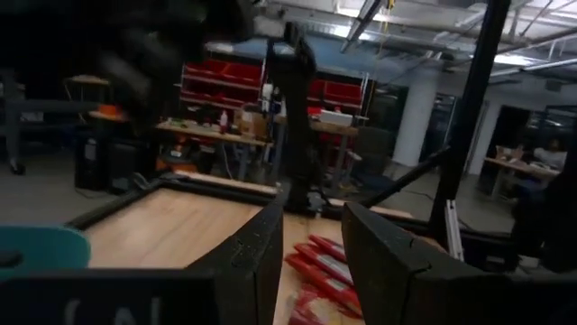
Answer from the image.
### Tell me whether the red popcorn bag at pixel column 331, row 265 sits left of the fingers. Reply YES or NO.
NO.

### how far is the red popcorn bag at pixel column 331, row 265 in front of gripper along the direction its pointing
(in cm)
~27.1 cm.

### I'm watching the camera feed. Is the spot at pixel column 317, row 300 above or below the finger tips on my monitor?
Below.

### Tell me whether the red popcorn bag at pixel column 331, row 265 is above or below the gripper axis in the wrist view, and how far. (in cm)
Down 24.2 cm.

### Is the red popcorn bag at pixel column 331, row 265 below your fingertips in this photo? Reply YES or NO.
YES.

